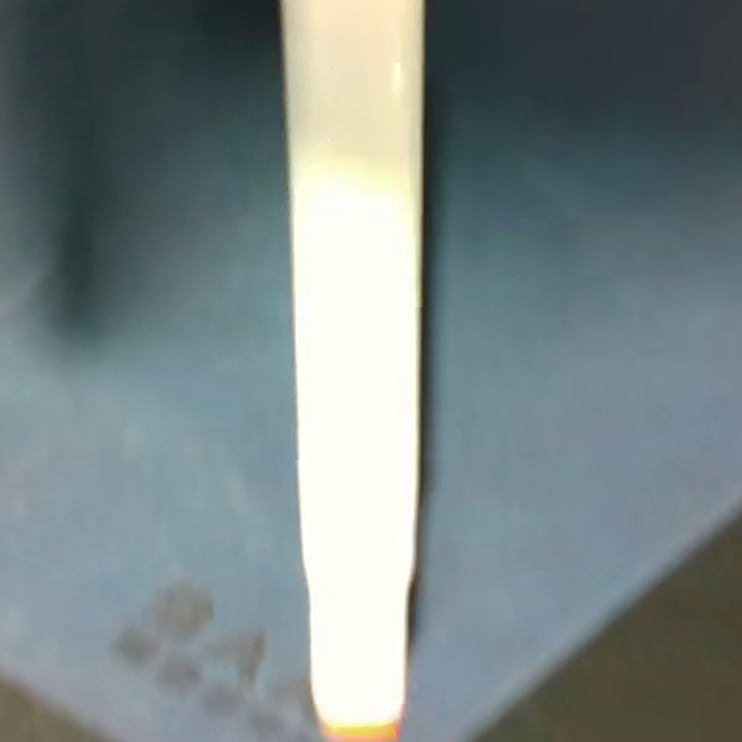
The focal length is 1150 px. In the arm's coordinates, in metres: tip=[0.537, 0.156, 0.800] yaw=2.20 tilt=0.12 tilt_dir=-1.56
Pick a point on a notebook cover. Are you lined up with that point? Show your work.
Notebook cover: at (14, 231)
Spot straight below the gripper: (394, 457)
Offset right in the picture ≈ -0.048 m
Offset up in the picture ≈ 0.030 m
Picture right, in the arm's axes = (cos(yaw), sin(yaw)) = (cos(2.20), sin(2.20)) = (-0.589, 0.808)
Picture up, in the arm's axes = (-sin(yaw), cos(yaw)) = (-0.808, -0.589)
Move = offset right × picture right + offset up × picture up = -0.048 × (-0.589, 0.808) + 0.030 × (-0.808, -0.589) = (0.004, -0.056) m
New position = tip + move = (0.537, 0.156) + (0.004, -0.056) = (0.541, 0.100) m
Length of the move = √(0.004² + (-0.056)²) = 0.056 m
Lined up (within 0.02 m)? 0.056 ≥ 0.02, so no
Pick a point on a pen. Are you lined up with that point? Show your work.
Pen: at (355, 329)
Spot straight below the gripper: (394, 457)
Offset right in the picture ≈ -0.004 m
Offset up in the picture ≈ 0.019 m
Picture right, in the arm's axes = (cos(yaw), sin(yaw)) = (cos(2.20), sin(2.20)) = (-0.589, 0.808)
Picture up, in the arm's axes = (-sin(yaw), cos(yaw)) = (-0.808, -0.589)
Move = offset right × picture right + offset up × picture up = -0.004 × (-0.589, 0.808) + 0.019 × (-0.808, -0.589) = (-0.013, -0.014) m
New position = tip + move = (0.537, 0.156) + (-0.013, -0.014) = (0.524, 0.142) m
Length of the move = √((-0.013)² + (-0.014)²) = 0.019 m
Lined up (within 0.02 m)? 0.019 < 0.02, so yes
